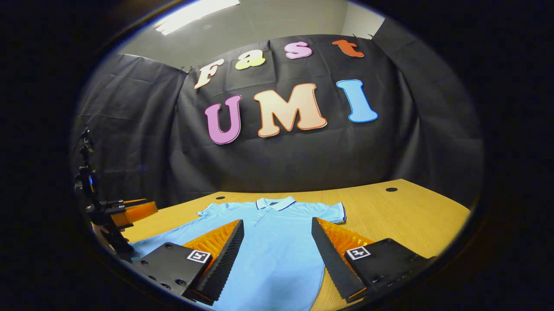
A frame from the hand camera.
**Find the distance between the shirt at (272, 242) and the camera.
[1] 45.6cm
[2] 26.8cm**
2

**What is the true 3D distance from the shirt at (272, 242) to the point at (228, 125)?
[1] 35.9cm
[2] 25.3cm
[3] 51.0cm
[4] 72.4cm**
4

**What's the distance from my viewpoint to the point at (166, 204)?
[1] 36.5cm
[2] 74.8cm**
2

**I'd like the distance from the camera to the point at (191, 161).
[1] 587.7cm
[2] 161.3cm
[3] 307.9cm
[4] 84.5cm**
4

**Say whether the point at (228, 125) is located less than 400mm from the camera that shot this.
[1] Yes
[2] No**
2

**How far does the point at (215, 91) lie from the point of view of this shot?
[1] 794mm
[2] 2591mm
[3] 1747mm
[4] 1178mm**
1

